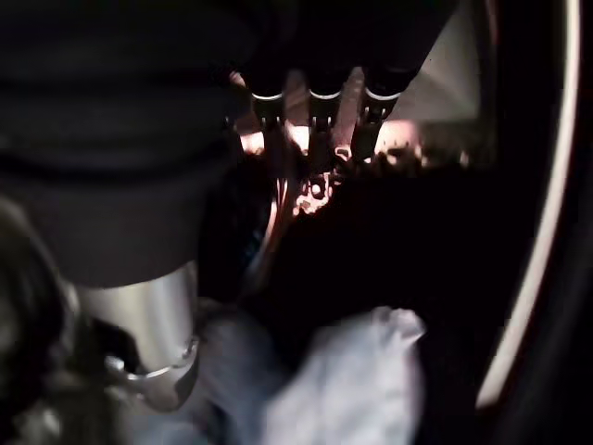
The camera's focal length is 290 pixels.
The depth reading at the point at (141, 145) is 5.2 centimeters.
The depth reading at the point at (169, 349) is 8.4 centimeters.
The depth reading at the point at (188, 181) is 6.0 centimeters.
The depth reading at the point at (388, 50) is 7.1 centimeters.
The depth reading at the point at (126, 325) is 7.6 centimeters.
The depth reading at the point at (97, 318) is 7.5 centimeters.
